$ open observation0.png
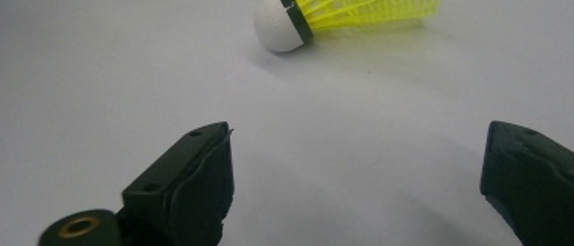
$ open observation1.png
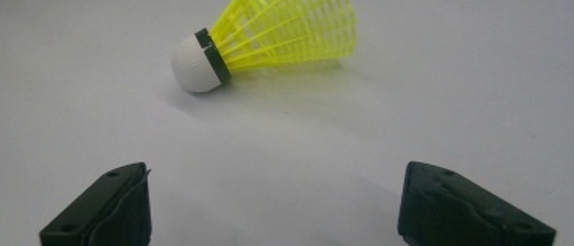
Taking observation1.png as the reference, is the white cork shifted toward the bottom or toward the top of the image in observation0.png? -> toward the top
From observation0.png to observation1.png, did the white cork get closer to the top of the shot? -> no
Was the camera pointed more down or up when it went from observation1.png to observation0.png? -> down
